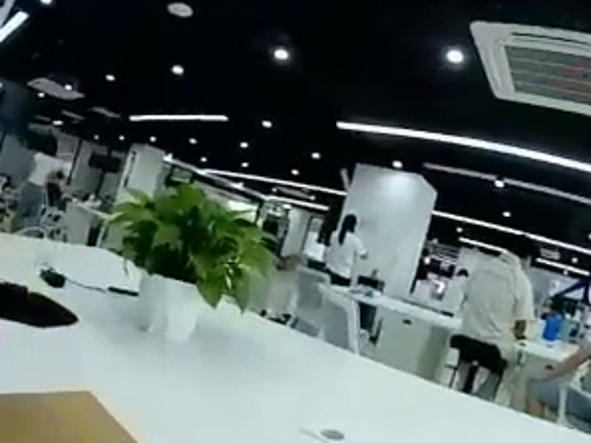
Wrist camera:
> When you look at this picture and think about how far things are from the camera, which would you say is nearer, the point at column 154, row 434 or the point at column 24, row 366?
the point at column 154, row 434
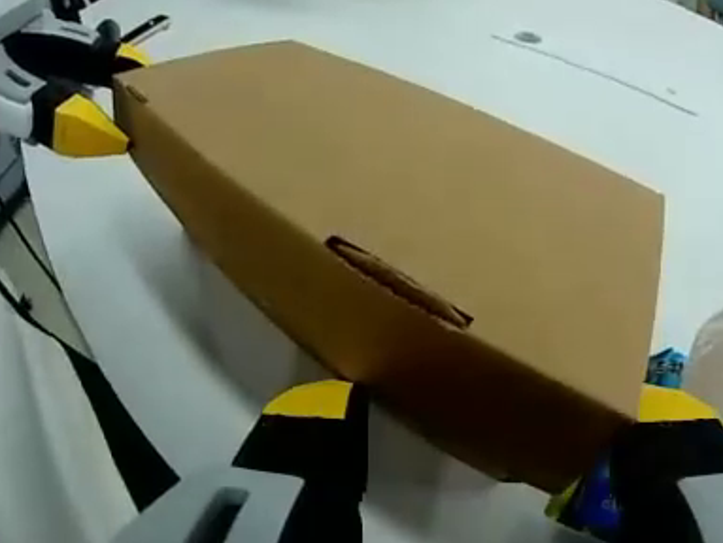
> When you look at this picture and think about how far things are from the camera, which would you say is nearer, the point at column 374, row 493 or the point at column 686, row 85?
the point at column 374, row 493
